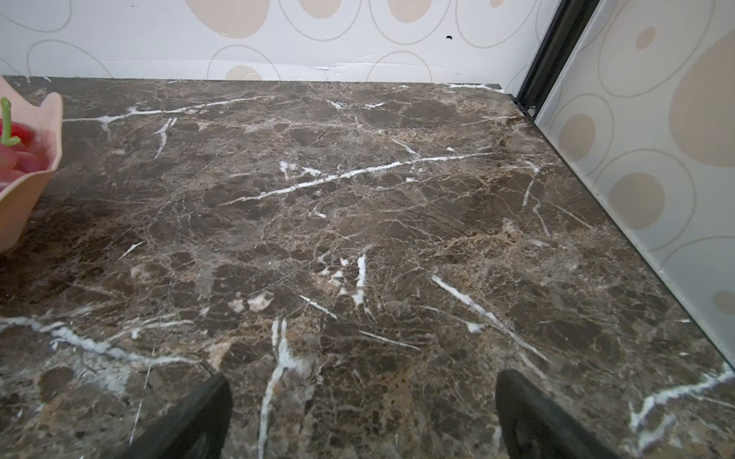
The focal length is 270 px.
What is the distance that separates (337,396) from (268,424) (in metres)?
0.038

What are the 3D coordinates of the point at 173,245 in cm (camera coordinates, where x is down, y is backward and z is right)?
(1.1, -20.8, -14.8)

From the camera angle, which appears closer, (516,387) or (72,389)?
(516,387)

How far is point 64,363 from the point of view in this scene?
0.156 m

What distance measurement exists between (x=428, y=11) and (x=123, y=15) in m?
0.375

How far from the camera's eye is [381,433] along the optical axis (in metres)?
0.146

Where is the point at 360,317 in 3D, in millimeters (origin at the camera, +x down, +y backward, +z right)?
(55, -183, -5)

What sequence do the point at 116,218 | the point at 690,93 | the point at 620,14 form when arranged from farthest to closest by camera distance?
the point at 620,14, the point at 690,93, the point at 116,218

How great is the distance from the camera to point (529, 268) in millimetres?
214

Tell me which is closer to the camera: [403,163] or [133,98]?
[403,163]

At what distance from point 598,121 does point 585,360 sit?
0.967 ft

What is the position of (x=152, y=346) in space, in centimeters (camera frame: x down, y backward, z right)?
(6.6, -16.5, -13.0)

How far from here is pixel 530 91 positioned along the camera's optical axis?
16.00 inches

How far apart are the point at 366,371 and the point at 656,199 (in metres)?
0.332

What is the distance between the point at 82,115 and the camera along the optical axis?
301 mm

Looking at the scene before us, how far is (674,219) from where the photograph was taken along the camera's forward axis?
0.869ft

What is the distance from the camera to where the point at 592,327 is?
18.8cm

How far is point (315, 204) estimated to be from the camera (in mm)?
243

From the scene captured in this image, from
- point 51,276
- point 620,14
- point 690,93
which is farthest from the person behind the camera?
point 620,14

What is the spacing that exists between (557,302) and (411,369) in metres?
0.118

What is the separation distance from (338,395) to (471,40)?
1.405 feet

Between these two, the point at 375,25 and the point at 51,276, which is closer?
the point at 51,276

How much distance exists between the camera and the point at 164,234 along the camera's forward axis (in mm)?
214
